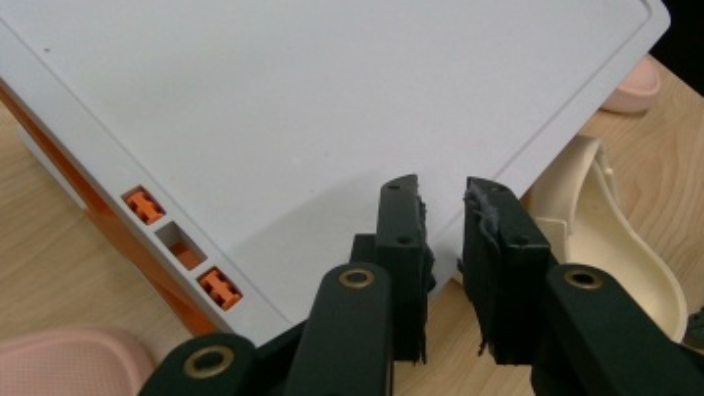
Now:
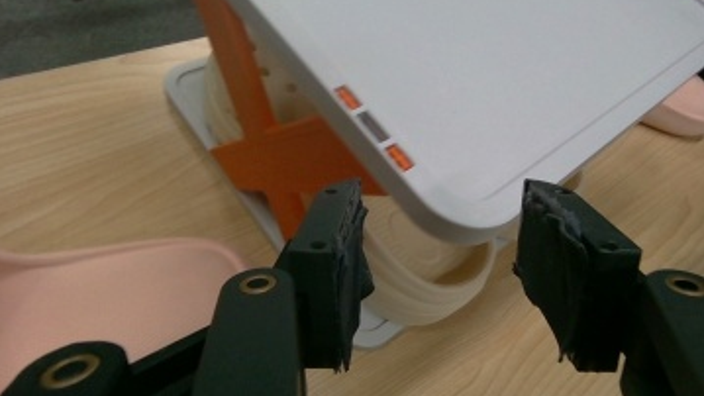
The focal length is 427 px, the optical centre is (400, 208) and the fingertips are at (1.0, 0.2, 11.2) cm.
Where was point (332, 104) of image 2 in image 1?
[125, 217]
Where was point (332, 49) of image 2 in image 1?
[129, 129]
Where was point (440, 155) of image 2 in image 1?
[292, 262]
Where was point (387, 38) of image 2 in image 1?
[214, 98]
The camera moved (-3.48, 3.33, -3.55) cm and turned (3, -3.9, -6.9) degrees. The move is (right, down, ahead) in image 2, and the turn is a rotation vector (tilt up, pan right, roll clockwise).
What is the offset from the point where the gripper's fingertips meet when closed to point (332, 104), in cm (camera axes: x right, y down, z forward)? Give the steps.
Match in image 1: (125, 217)
Lens distortion: small
Corrected for the turn = (125, 217) rotated by (-3, 3.9, 6.9) degrees = (164, 208)
Disparity in x = 164 - 332 = -168 px
Pixels from centre = 164 - 400 = -236 px
Depth = (focal length * move right - pixels from centre * move ahead) / disparity = (427 * (-3.48) - (-236) * (-3.55)) / (-168) = (-1485.96 - 837.8) / (-168) = -2323.76 / (-168) = 13.8 cm
Right of the camera = (x - centre x) * depth / focal length = (332 - 400) * 13.8 / 427 = -2.2 cm
Down from the camera = (y - centre y) * depth / focal length = (104 - 208) * 13.8 / 427 = -3.4 cm
From the fingertips = (right, down, depth) - fingertips = (-2.2, -3.4, 13.8) - (1.0, 0.2, 11.2) = (-3.2, -3.6, 2.6) cm
Between the fingers? no
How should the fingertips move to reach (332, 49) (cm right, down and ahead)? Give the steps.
Match in image 1: (129, 129)
Lens distortion: small
Corrected for the turn = (129, 129) rotated by (-3, 3.9, 6.9) degrees = (180, 126)
Disparity in x = 180 - 332 = -152 px
Pixels from centre = 180 - 400 = -220 px
Depth = (focal length * move right - pixels from centre * move ahead) / disparity = (427 * (-3.48) - (-220) * (-3.55)) / (-152) = (-1485.96 - 781) / (-152) = -2266.96 / (-152) = 14.9 cm
Right of the camera = (x - centre x) * depth / focal length = (332 - 400) * 14.9 / 427 = -2.4 cm
Down from the camera = (y - centre y) * depth / focal length = (49 - 208) * 14.9 / 427 = -5.5 cm
From the fingertips = (right, down, depth) - fingertips = (-2.4, -5.5, 14.9) - (1.0, 0.2, 11.2) = (-3.4, -5.7, 3.7) cm
Between the fingers? no
